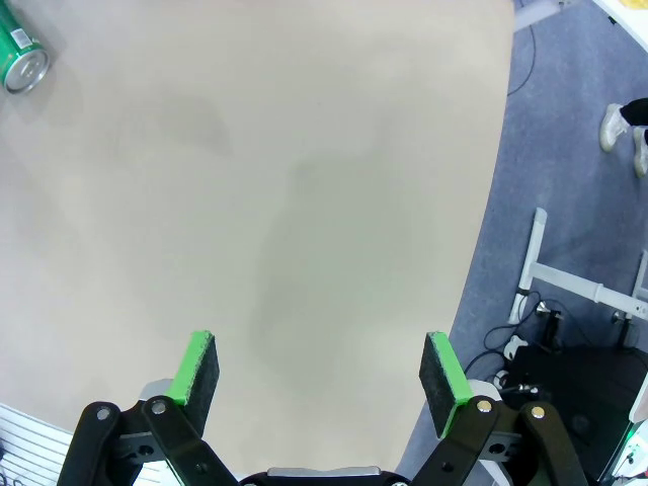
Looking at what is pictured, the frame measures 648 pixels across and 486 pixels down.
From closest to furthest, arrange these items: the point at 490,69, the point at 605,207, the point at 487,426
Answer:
1. the point at 487,426
2. the point at 490,69
3. the point at 605,207

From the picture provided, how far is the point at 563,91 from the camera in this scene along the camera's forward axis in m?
1.34

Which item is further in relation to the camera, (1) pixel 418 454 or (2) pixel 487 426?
(1) pixel 418 454

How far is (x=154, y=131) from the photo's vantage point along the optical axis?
0.29m

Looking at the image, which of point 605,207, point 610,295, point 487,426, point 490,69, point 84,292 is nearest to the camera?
point 487,426

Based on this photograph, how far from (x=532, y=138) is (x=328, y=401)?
148.1 cm

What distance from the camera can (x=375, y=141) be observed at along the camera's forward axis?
329 mm

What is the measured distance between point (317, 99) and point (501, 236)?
1323 mm

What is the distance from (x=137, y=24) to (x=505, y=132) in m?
1.43

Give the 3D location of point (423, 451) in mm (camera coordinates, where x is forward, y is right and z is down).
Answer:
(1385, 427, 872)

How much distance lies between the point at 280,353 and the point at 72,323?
0.717ft

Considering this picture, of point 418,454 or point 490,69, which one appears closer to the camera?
point 490,69

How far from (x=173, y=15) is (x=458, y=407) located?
372 mm

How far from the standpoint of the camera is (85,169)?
28.2cm

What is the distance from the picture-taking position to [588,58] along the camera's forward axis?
1349 millimetres

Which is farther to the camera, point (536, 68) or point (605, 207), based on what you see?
point (605, 207)

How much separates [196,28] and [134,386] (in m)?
0.36

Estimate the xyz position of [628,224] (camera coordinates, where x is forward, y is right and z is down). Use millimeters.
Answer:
(1561, 1729, -155)

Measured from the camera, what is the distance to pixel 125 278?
30.5 cm

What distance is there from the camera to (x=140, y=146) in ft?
0.95

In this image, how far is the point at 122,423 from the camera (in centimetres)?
8.2

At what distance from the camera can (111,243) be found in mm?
298

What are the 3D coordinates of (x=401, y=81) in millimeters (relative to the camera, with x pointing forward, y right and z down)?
(324, 74, -166)
